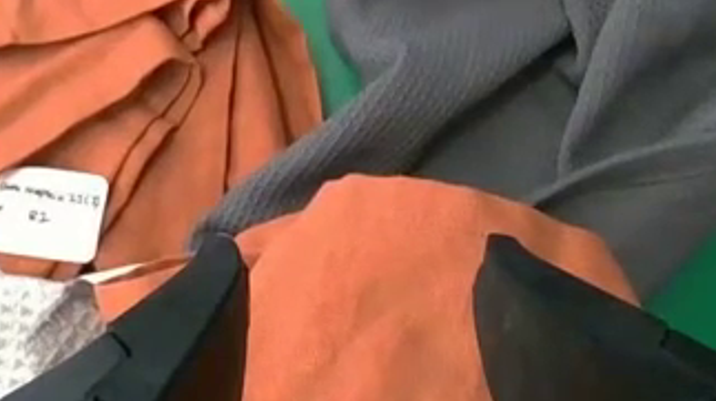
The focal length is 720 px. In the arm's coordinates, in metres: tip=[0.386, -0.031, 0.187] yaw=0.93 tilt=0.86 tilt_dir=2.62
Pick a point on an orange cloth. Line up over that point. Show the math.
Orange cloth: at (353, 322)
Where the gripper would land: (381, 386)
Offset right in the image ≈ -0.006 m
Offset up in the image ≈ 0.015 m
Image right, in the arm's axes = (cos(yaw), sin(yaw)) = (cos(0.93), sin(0.93)) = (0.598, 0.802)
Image up, in the arm's axes = (-sin(yaw), cos(yaw)) = (-0.802, 0.598)
Move = offset right × image right + offset up × image up = -0.006 × (0.598, 0.802) + 0.015 × (-0.802, 0.598) = (-0.016, 0.004) m
Goal = tip + move = (0.386, -0.031) + (-0.016, 0.004) = (0.370, -0.027) m
Length of the move = √((-0.016)² + 0.004²) = 0.016 m
Lined up before moving (within 0.02 m)? 0.016 < 0.02, so yes
